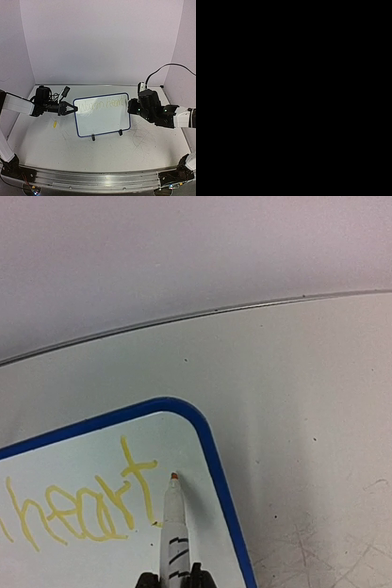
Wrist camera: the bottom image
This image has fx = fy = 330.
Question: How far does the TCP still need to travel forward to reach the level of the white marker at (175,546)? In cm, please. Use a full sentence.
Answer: Only counting the approach direction, the white marker at (175,546) is forward of the fingertip plane by 1.0 cm.

